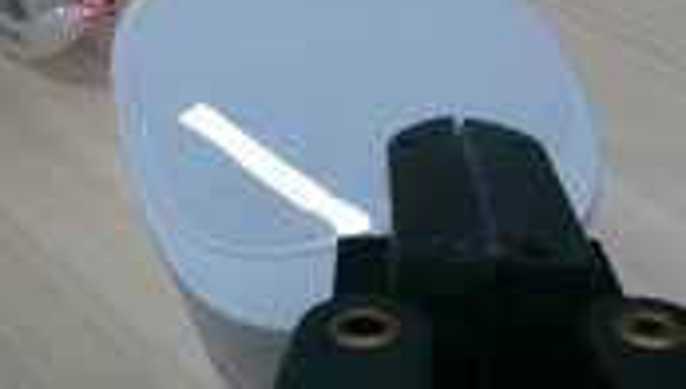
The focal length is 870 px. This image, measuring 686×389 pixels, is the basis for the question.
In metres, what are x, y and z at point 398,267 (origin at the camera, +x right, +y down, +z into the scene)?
(0.005, 0.007, 0.080)

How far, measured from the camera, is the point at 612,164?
0.270 m

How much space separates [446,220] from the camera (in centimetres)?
8.6

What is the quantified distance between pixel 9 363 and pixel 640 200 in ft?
0.622

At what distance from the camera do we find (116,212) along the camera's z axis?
275 millimetres

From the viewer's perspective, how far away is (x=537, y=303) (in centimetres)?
7.8

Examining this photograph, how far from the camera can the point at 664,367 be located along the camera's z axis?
67mm

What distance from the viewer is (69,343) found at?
0.250 m

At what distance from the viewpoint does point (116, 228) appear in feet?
0.890

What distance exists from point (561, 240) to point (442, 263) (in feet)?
0.038

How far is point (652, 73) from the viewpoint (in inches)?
11.53

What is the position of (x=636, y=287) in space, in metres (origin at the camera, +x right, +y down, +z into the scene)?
(0.084, 0.026, 0.245)

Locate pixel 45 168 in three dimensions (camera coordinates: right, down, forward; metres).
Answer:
(-0.097, -0.009, 0.288)

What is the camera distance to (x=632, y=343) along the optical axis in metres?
0.070
